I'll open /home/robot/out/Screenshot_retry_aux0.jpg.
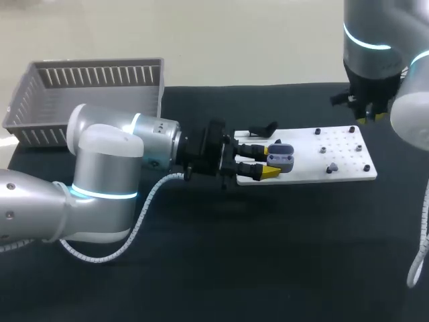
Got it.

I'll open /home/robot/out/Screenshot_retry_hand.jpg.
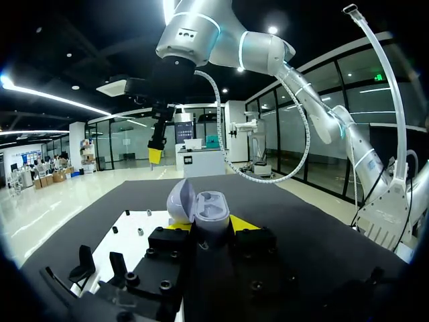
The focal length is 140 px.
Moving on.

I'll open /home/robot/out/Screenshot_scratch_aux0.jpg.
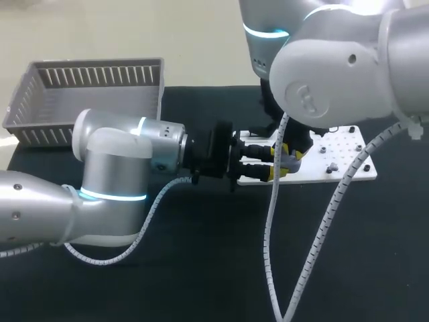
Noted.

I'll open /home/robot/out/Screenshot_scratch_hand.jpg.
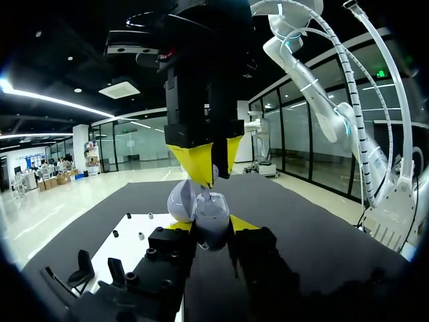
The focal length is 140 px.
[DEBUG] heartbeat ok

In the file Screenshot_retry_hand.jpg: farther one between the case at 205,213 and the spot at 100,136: The spot at 100,136
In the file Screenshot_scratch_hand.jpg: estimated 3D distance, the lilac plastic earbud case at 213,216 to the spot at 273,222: 0.21 m
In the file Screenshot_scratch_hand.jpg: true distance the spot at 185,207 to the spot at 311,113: 2.98 m
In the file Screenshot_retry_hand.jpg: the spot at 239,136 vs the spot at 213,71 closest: The spot at 213,71
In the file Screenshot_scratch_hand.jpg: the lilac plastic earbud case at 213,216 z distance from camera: 0.11 m
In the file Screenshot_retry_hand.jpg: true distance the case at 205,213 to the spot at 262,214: 0.23 m
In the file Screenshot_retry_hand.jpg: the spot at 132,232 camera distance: 0.22 m
